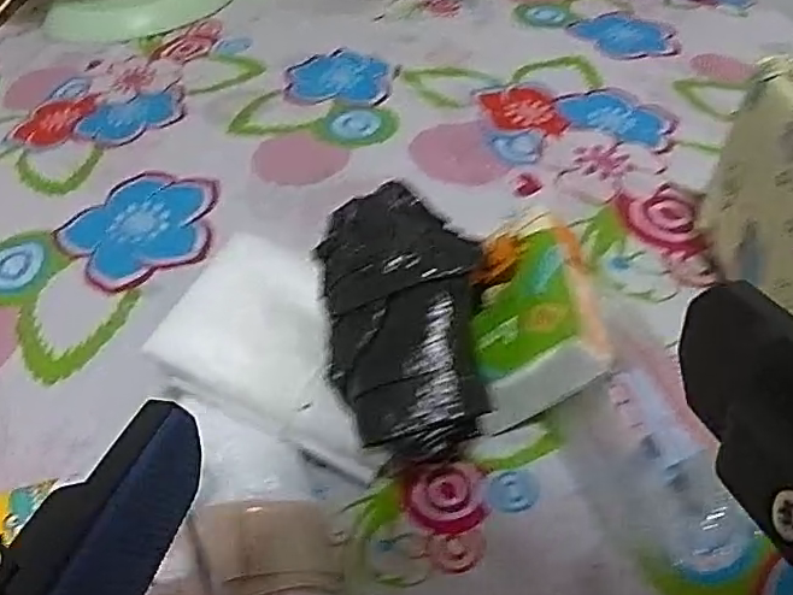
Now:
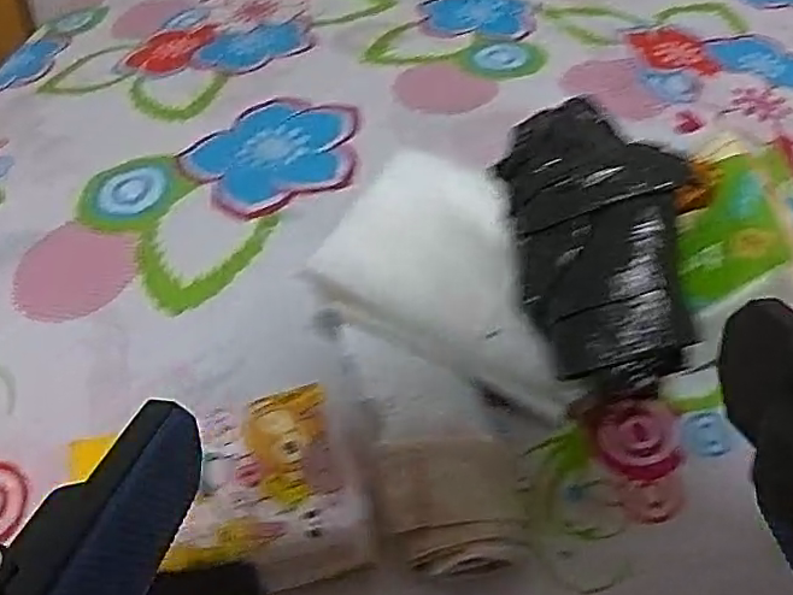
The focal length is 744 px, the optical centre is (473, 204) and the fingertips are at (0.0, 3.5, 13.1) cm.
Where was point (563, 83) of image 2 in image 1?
[411, 149]
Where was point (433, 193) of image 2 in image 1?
[256, 277]
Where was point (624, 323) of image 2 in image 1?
[418, 397]
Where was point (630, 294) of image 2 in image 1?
[423, 371]
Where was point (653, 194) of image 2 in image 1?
[446, 279]
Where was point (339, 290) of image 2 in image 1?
[173, 368]
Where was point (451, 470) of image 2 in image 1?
[269, 526]
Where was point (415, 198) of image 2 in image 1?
[240, 282]
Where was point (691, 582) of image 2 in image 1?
out of view
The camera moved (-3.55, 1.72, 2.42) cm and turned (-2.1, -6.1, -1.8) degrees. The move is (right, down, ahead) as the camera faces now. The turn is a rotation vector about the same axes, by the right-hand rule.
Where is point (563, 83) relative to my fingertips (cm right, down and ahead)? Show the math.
Match in image 1: (411, 149)
Lens distortion: small
Without the rotation = (411, 149) rotated by (2.1, 6.1, 1.8) degrees = (492, 121)
Shift in x = 492 - 563 = -71 px
Pixels from centre = 492 - 473 = 19 px
Depth = (focal length · move right - pixels from centre · move ahead) / shift = (744 · (-3.55) - 19 · 2.42) / (-71) = (-2641.2 - 45.98) / (-71) = -2687.18 / (-71) = 37.8 cm
Right of the camera = (x - centre x) · depth / focal length = (563 - 473) · 37.8 / 744 = 4.6 cm
Down from the camera = (y - centre y) · depth / focal length = (83 - 204) · 37.8 / 744 = -6.1 cm
From the fingertips = (right, down, depth) - fingertips = (4.6, -6.1, 37.8) - (0.0, 3.5, 13.1) = (4.6, -9.6, 24.7) cm
Between the fingers? no
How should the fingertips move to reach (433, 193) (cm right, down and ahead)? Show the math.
Match in image 1: (256, 277)
Lens distortion: small
Without the rotation = (256, 277) rotated by (2.1, 6.1, 1.8) degrees = (338, 243)
Shift in x = 338 - 433 = -95 px
Pixels from centre = 338 - 473 = -135 px
Depth = (focal length · move right - pixels from centre · move ahead) / shift = (744 · (-3.55) - (-135) · 2.42) / (-95) = (-2641.2 - (-326.7)) / (-95) = -2314.5 / (-95) = 24.4 cm
Right of the camera = (x - centre x) · depth / focal length = (433 - 473) · 24.4 / 744 = -1.3 cm
Down from the camera = (y - centre y) · depth / focal length = (193 - 204) · 24.4 / 744 = -0.4 cm
From the fingertips = (right, down, depth) - fingertips = (-1.3, -0.4, 24.4) - (0.0, 3.5, 13.1) = (-1.3, -3.9, 11.3) cm
Between the fingers? no
